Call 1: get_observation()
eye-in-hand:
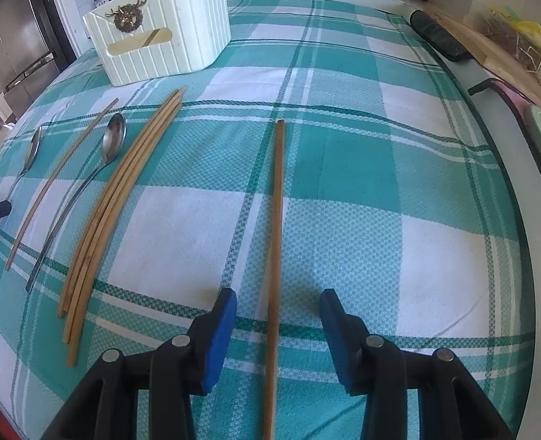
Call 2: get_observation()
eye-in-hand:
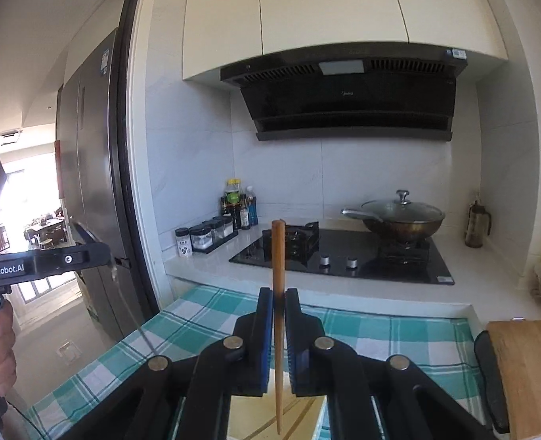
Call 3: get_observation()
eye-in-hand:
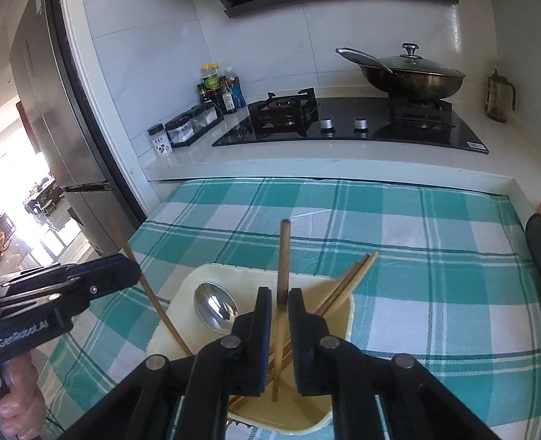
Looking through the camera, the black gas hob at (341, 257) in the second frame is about 32 inches away.
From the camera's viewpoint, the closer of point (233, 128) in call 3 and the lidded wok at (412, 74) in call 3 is the lidded wok at (412, 74) in call 3.
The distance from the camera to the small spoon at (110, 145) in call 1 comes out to 7 inches.
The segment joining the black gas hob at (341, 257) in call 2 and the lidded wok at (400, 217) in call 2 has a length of 10 inches.
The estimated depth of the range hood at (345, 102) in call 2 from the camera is 33 inches.
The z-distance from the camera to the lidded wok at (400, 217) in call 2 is 26 inches.
